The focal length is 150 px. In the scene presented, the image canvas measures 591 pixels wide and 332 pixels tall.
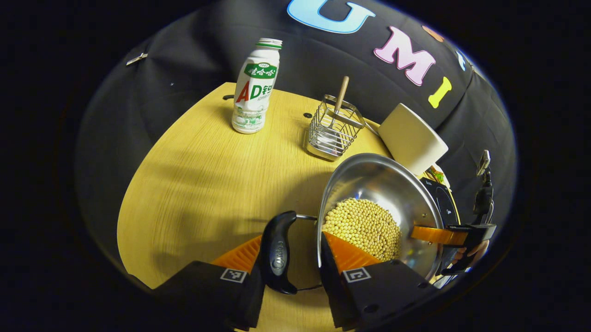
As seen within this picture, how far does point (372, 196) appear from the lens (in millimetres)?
233

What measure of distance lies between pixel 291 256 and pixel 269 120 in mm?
290

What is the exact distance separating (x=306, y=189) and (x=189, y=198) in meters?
0.160

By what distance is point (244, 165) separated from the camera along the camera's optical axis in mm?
203

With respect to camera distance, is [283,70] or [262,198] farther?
[283,70]

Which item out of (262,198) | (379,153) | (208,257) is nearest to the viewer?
(208,257)

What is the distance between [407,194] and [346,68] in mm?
502

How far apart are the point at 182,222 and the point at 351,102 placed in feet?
2.127

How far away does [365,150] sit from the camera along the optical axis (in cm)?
35.4

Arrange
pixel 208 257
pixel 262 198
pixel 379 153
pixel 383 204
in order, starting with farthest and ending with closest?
pixel 379 153 → pixel 383 204 → pixel 262 198 → pixel 208 257

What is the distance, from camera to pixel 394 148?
1.241 ft

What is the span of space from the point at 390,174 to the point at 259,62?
0.284 metres

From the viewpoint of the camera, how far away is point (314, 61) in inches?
15.00

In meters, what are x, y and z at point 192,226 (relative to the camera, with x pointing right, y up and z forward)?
(-0.114, -0.073, 0.121)

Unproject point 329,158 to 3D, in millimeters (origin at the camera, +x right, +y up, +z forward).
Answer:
(61, 20, 264)

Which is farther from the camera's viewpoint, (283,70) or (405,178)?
(283,70)

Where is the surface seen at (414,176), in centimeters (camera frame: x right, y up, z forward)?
(21.7, -1.7, 20.5)

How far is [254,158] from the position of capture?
0.716ft

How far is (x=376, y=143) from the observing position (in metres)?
0.418

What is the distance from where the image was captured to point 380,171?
21.4cm

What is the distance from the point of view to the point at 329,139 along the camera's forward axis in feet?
0.811

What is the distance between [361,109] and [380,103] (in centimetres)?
9.6
